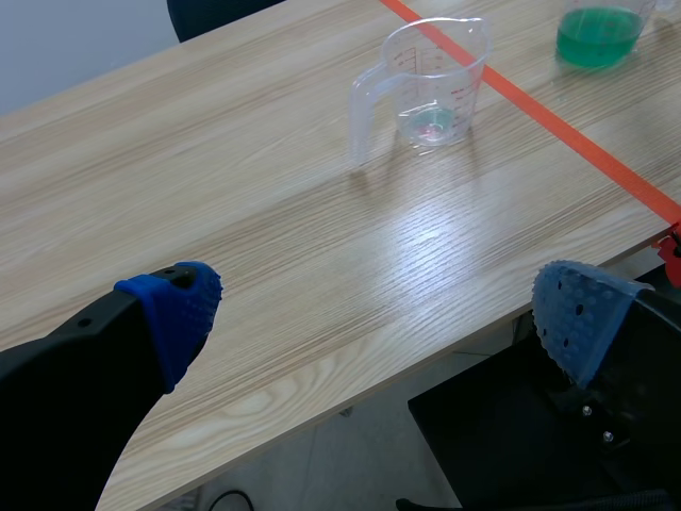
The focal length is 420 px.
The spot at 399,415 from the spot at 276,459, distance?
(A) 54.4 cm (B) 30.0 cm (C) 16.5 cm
B
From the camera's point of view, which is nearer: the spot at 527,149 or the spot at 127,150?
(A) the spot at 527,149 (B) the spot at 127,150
A
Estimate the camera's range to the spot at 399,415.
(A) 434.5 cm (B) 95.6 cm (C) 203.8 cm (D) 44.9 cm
B
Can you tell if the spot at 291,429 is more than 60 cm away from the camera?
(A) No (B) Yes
A
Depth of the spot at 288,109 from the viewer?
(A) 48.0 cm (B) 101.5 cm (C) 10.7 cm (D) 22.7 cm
A
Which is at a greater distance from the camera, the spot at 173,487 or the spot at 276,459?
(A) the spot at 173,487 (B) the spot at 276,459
B
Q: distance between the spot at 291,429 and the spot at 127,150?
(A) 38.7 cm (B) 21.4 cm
A
